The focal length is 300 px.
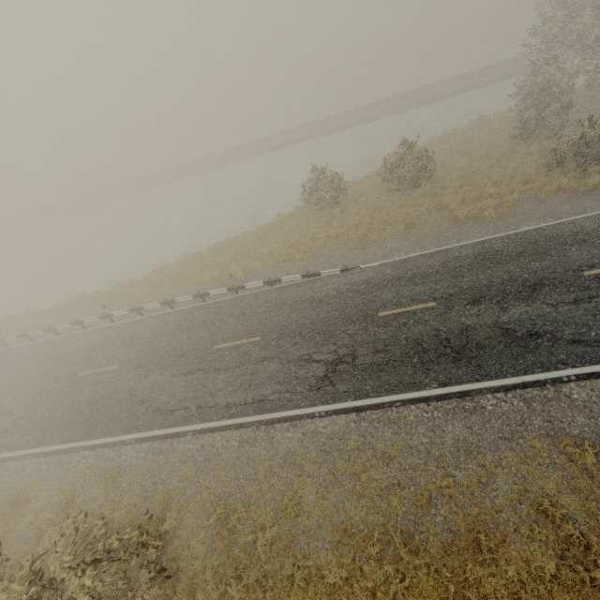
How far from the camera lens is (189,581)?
784cm

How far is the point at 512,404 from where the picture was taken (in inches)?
342

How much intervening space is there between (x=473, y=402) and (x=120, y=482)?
471 inches

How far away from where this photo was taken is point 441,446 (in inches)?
332

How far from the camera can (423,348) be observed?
10.6 meters

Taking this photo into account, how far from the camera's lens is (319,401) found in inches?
405

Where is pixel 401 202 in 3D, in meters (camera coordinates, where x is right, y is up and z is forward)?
(6.29, 6.00, 18.55)

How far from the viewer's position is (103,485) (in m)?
10.5

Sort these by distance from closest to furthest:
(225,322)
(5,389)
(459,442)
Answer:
(459,442)
(225,322)
(5,389)

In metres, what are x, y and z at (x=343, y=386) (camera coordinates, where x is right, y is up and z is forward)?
(1.51, -3.01, 10.42)

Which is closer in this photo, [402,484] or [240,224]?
[402,484]

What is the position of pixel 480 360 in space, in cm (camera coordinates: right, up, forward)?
(584, -196, 971)

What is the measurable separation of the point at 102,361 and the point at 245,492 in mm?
10751

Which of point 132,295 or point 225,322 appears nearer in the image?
point 225,322

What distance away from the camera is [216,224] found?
2627 centimetres

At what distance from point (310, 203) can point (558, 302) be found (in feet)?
52.0

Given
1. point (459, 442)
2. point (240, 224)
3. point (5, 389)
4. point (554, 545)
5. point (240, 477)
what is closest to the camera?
point (554, 545)

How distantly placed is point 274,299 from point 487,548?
11449 millimetres

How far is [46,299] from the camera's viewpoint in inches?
979

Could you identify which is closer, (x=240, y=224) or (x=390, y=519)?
(x=390, y=519)

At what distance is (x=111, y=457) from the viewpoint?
36.9 feet
